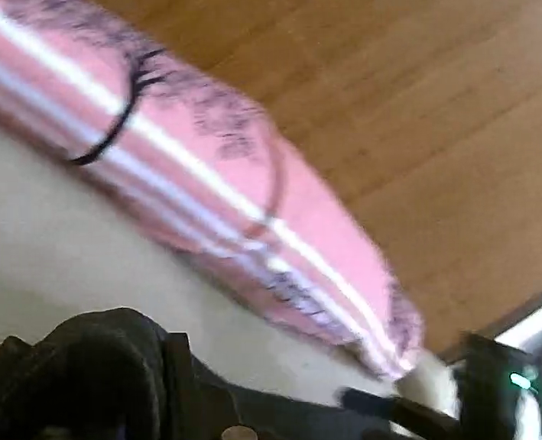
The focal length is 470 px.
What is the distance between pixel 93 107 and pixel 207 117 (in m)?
0.09

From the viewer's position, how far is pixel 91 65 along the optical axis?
0.782 feet

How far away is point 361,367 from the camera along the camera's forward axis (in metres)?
0.69

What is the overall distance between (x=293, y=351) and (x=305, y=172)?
18.4cm

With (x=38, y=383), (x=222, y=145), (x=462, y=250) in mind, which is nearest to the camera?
(x=38, y=383)

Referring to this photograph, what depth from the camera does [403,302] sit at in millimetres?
717

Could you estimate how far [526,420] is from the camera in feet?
1.02

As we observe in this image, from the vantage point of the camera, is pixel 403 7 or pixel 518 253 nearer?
pixel 403 7

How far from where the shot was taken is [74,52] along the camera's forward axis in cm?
23.0

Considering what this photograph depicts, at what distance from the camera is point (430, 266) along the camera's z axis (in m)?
0.82

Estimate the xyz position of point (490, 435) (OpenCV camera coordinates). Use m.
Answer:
(0.181, 0.160, 0.312)

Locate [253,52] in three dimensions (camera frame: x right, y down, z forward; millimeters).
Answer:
(-12, -167, 453)

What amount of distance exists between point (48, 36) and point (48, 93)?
0.105 feet

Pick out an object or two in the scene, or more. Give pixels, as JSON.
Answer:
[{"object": "pants", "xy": [81, 340]}]

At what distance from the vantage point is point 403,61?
0.50 metres

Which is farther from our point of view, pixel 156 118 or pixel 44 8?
pixel 156 118

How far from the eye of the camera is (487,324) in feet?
3.42

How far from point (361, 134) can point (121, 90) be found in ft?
1.22
